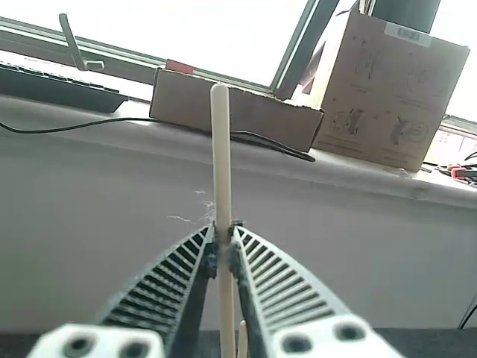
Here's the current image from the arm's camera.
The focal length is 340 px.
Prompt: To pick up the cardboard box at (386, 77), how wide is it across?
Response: The width across the cardboard box at (386, 77) works out to 19.0 centimeters.

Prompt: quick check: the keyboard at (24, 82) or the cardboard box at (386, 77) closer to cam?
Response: Between the keyboard at (24, 82) and the cardboard box at (386, 77), the lens is nearest to the keyboard.

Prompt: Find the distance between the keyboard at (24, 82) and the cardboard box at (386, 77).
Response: A straight line from the keyboard at (24, 82) to the cardboard box at (386, 77) would be 42.5 centimeters long.

